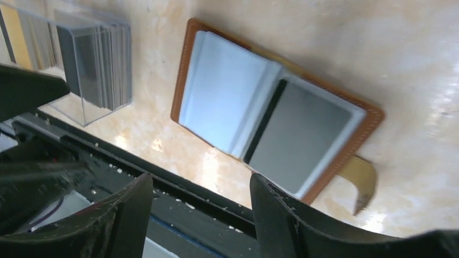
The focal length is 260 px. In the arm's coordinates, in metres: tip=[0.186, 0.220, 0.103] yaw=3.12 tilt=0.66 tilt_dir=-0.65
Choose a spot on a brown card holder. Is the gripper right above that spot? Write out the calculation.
Brown card holder: pixel (358, 168)
Spot straight below the gripper: (256, 126)
Gap right in the image ~ 0.079 m
Gap up in the image ~ -0.015 m
Image right, in the arm's axes = (cos(yaw), sin(yaw)) = (cos(3.12), sin(3.12)) = (-1.000, 0.022)
Image up, in the arm's axes = (-sin(yaw), cos(yaw)) = (-0.022, -1.000)
Move = gap right * image right + gap up * image up = 0.079 * (-1.000, 0.022) + (-0.015) * (-0.022, -1.000) = (-0.079, 0.017) m
Target = tip + move = (0.186, 0.220) + (-0.079, 0.017) = (0.107, 0.237) m
Distance to move = sqrt((-0.079)**2 + 0.017**2) = 0.081 m
Lined up (within 0.02 m)? 0.081 >= 0.02, so no
